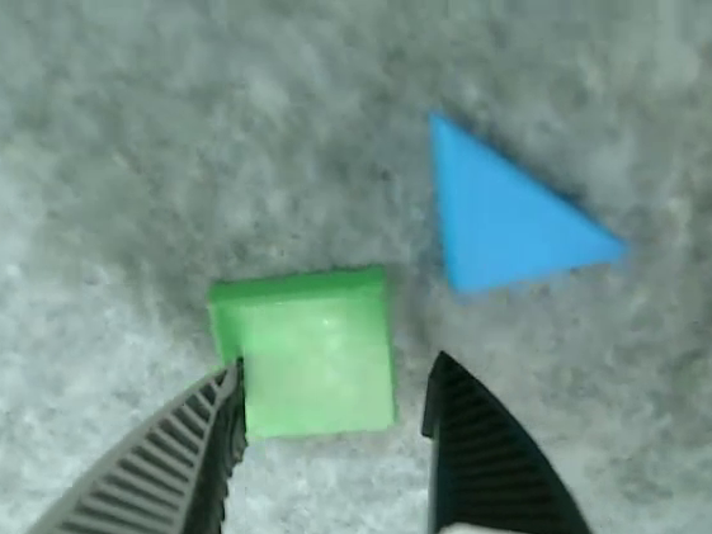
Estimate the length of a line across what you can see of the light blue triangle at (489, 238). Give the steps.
Physical size ≈ 2.4 cm
Endpoints: (455, 289), (532, 177)
Apparent size = √((532 − 455)² + (289 − 177)²) = 136 px
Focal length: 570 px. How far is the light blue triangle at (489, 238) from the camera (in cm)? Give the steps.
Depth = focal length × physical size / apparent size = 570 × 2.4 / 136 = 10.1 cm
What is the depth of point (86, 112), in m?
0.097
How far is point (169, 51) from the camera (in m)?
0.094
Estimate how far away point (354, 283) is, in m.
0.109
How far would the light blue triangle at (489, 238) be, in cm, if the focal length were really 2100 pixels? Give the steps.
Depth = focal length × physical size / apparent size = 2100 × 2.4 / 136 = 37.1 cm
